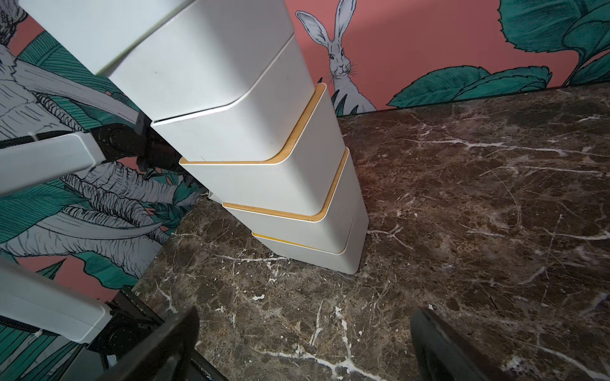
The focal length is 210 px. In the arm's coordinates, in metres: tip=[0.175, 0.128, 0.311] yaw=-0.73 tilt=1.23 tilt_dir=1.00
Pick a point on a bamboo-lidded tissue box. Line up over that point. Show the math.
Bamboo-lidded tissue box: at (287, 183)
Spot straight below the gripper: (390, 377)
Gap right in the picture ≈ -0.040 m
Gap up in the picture ≈ 0.138 m
Picture right, in the arm's axes = (cos(yaw), sin(yaw)) = (cos(-0.73), sin(-0.73)) = (0.745, -0.667)
Picture up, in the arm's axes = (-sin(yaw), cos(yaw)) = (0.667, 0.745)
Move = gap right × picture right + gap up × picture up = -0.040 × (0.745, -0.667) + 0.138 × (0.667, 0.745) = (0.062, 0.129) m
New position = tip + move = (0.175, 0.128) + (0.062, 0.129) = (0.237, 0.257) m
Length of the move = √(0.062² + 0.129²) = 0.143 m
Lined up before moving (within 0.02 m)? 0.143 ≥ 0.02, so no
